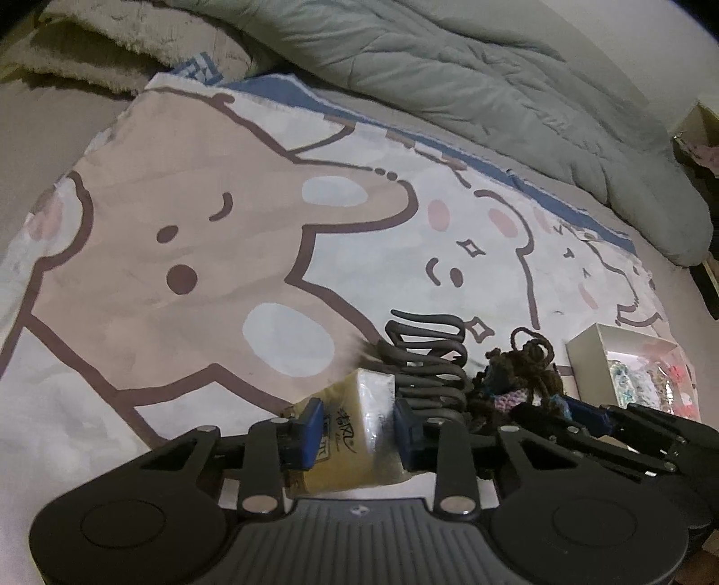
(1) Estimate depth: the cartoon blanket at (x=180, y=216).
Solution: 10 inches
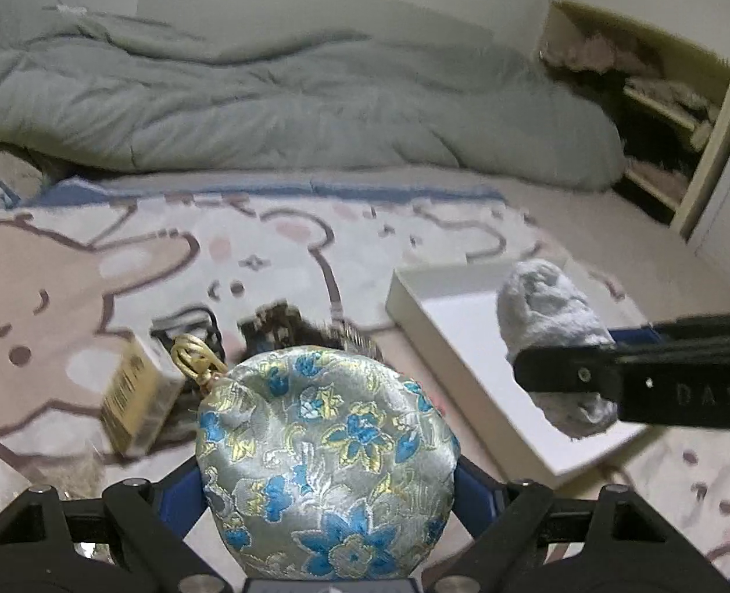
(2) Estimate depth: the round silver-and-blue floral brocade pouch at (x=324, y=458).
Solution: 5 inches
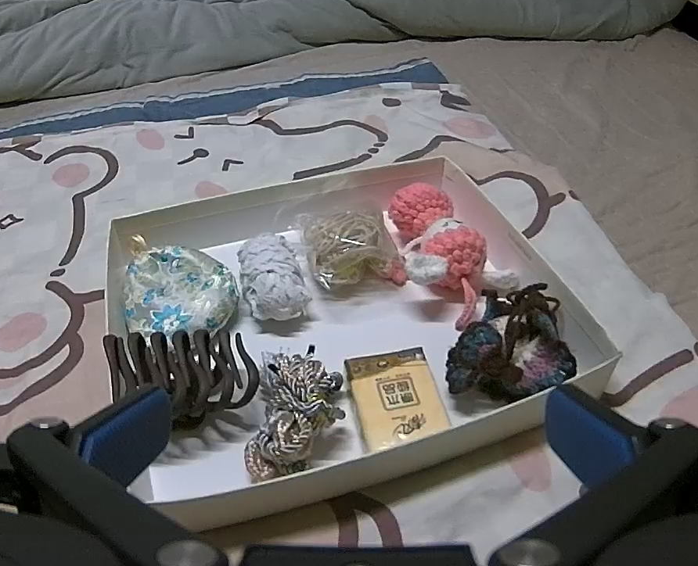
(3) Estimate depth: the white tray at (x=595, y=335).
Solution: 15 inches
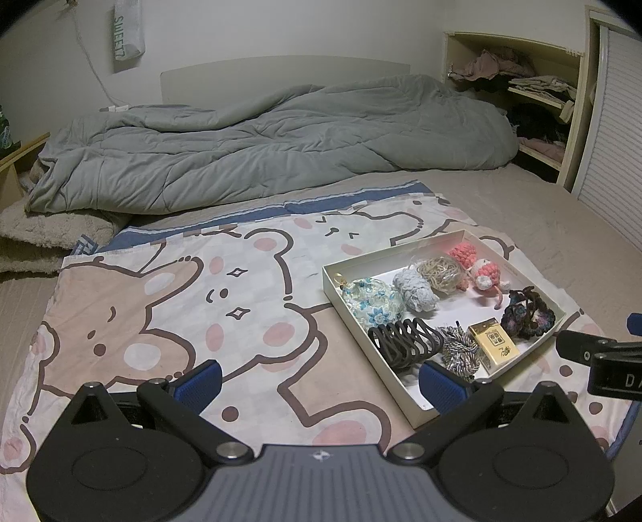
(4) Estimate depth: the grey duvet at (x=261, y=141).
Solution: 34 inches
